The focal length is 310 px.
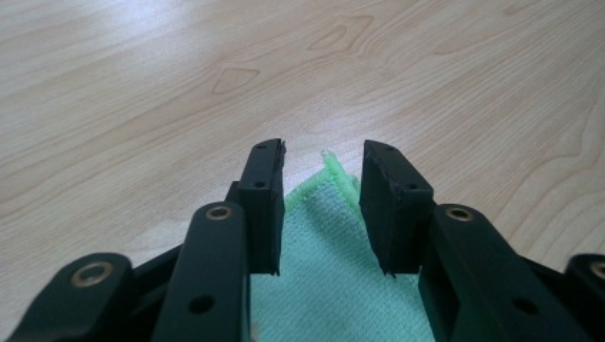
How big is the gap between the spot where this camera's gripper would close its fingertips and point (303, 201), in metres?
0.04

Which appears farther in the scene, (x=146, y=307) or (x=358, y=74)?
(x=358, y=74)

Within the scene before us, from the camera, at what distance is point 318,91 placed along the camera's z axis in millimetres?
186

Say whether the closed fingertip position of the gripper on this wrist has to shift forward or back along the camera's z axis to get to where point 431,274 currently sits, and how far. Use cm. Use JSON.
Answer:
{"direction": "back", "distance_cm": 4.0}

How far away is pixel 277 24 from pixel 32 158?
155 millimetres

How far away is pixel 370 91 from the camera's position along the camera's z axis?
0.631 feet

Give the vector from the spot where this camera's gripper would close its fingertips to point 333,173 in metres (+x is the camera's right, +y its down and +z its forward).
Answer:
(0.006, -0.001, 0.049)

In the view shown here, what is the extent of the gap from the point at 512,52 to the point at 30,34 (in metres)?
0.32

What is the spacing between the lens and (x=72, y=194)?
0.459ft

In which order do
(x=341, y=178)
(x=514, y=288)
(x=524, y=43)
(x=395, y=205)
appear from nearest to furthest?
(x=514, y=288), (x=395, y=205), (x=341, y=178), (x=524, y=43)

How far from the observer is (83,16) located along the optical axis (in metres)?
0.18

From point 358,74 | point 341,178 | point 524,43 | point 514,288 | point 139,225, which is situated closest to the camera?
point 514,288

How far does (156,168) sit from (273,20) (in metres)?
0.12

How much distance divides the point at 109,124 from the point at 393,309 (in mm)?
163

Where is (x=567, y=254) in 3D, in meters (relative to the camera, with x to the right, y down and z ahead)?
(0.143, 0.045, 0.166)

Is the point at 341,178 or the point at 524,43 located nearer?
the point at 341,178

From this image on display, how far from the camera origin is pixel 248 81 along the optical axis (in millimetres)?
181

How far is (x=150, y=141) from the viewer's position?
0.513ft

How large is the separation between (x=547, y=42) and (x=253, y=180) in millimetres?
280

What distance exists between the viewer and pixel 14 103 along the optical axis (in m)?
0.15

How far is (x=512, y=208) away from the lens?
17.3 centimetres

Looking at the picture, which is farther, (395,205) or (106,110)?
(106,110)

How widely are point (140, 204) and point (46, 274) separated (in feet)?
0.14

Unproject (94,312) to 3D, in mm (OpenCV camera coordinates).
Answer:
(-33, 23, 49)

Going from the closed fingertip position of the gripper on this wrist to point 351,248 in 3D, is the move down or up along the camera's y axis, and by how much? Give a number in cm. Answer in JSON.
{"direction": "down", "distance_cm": 3.5}

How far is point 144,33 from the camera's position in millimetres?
184

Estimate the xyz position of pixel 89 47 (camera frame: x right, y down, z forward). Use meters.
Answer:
(-0.121, -0.070, 0.174)
